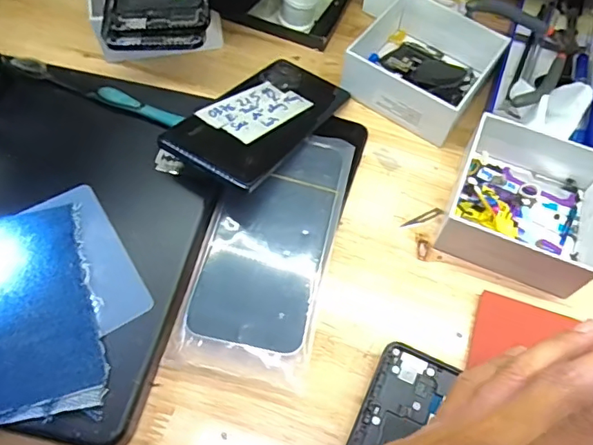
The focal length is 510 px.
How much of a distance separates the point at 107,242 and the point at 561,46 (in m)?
0.401

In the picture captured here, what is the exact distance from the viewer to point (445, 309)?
0.352 metres

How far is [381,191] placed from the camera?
1.293ft

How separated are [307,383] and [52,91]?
0.290 meters

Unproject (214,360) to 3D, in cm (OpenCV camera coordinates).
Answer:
(-5.2, 8.8, 32.8)

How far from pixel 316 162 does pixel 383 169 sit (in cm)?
5.8

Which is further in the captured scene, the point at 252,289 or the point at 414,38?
the point at 414,38

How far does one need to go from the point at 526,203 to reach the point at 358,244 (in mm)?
137

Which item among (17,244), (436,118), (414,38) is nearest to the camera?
(17,244)

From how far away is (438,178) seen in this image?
1.320 feet

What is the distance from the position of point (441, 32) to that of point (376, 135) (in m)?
0.121

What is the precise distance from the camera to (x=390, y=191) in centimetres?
39.5

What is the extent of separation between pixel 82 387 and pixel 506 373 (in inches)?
9.04

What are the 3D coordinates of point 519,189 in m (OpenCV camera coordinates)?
(0.175, -0.026, 0.392)

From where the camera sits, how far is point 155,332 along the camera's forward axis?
0.320 metres

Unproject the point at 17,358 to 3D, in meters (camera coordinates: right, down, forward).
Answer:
(-0.161, 0.078, 0.303)

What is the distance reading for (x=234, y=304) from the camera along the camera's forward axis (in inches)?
12.96

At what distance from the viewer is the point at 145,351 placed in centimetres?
31.4

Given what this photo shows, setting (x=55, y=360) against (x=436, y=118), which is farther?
(x=436, y=118)

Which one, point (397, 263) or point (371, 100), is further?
point (371, 100)

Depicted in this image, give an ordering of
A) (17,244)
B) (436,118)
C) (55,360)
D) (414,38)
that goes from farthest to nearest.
(414,38) → (436,118) → (17,244) → (55,360)

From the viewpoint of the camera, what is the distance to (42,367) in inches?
11.82

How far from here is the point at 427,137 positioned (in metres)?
0.412
